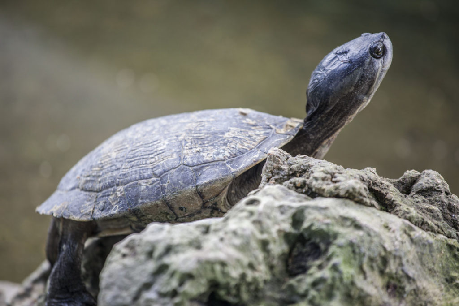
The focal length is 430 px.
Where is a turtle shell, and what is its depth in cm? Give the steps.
Pixel: (169, 167)
Endpoints: (36, 209), (301, 122)
Apparent size = √((301 - 36)² + (209 - 122)²) = 279 px
True size ≈ 20.0 cm
Depth = focal length × true size / apparent size = 430 × 20.0 / 279 = 30.8 cm
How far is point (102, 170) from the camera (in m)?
0.323
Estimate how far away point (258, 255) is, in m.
0.186
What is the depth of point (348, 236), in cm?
19.1
